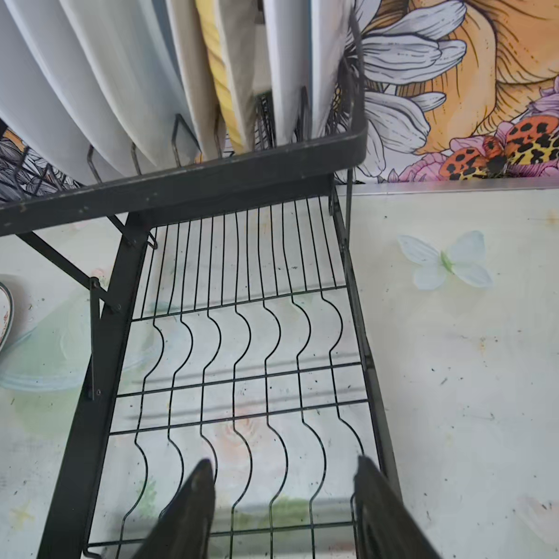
### Relative move from jaws to the plain white plate near x=123, y=39 in inches? No need to be exact. Just the number. Count left and down and forward as positive.
+2, -5, +4

### Give the horizontal offset in the image from the fingertips to the dish rack near x=235, y=330. Report lengths in inches. No need to be exact. Just the number. Count left as positive.
+2

